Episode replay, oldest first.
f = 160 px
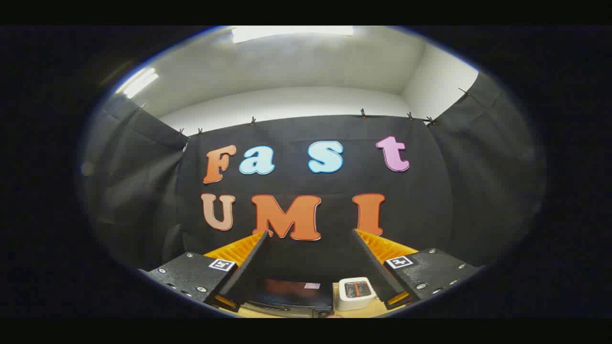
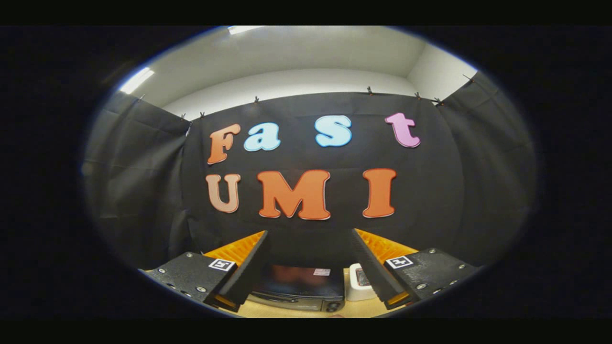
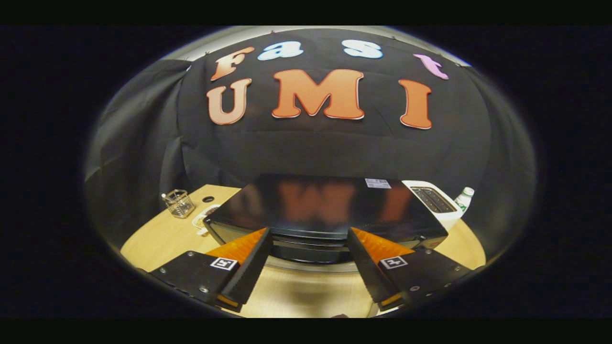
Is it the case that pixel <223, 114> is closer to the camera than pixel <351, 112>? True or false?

false

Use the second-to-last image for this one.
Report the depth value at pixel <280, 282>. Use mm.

476

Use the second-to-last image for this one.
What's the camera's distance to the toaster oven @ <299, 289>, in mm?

428

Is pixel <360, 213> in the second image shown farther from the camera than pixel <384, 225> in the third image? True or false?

true

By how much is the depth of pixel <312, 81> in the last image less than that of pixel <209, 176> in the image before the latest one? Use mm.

356

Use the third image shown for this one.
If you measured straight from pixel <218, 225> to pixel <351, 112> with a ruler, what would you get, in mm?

521

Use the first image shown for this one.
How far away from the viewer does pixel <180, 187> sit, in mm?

852

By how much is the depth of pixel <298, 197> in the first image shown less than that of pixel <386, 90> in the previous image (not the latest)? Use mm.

616

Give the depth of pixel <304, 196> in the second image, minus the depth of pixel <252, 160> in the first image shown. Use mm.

-120

